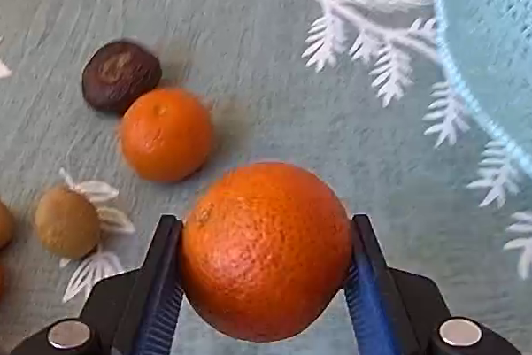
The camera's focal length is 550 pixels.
Drawing a vertical divider line midway between the orange at x=267, y=233 and the dark wrinkled fruit at x=120, y=73, which side of it is the dark wrinkled fruit at x=120, y=73 on, left or right?
[1] left [2] right
[1]
Does the orange at x=267, y=233 fall short of being as far from the camera as the dark wrinkled fruit at x=120, y=73?
[1] yes [2] no
[1]
To touch the orange at x=267, y=233 and then the dark wrinkled fruit at x=120, y=73, should the gripper travel to the right or left?
[1] left [2] right
[1]
If a fog effect that thickens with distance were added to this image, which of the orange at x=267, y=233 or the dark wrinkled fruit at x=120, y=73 would stay more clearly visible?
[1] the orange [2] the dark wrinkled fruit
[1]
